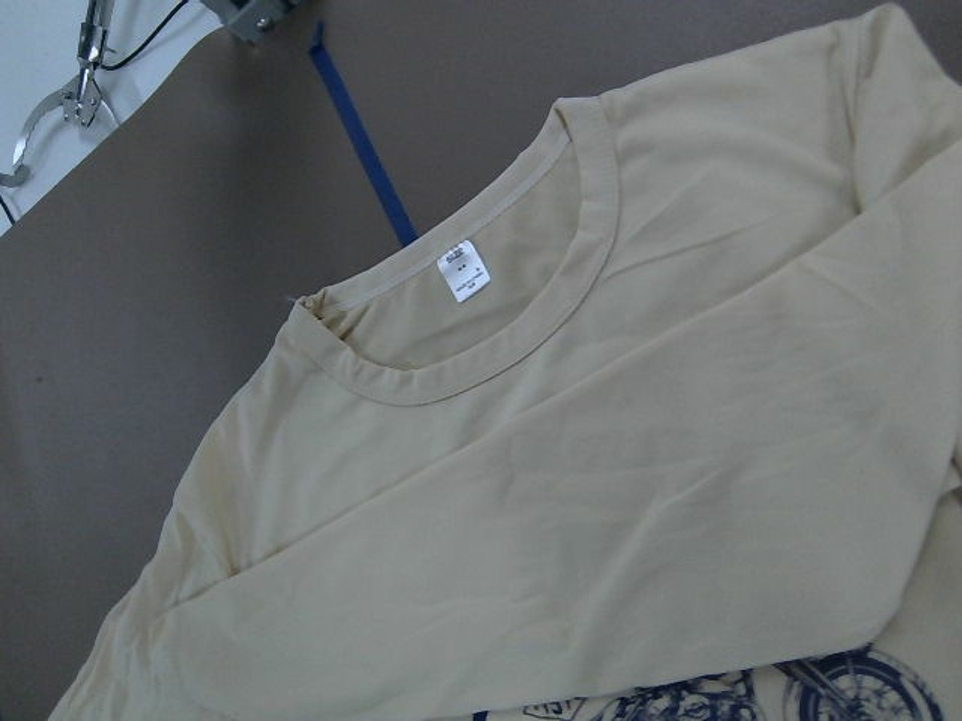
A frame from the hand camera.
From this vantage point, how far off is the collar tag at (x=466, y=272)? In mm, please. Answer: 343
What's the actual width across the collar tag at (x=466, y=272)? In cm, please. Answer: 2.1
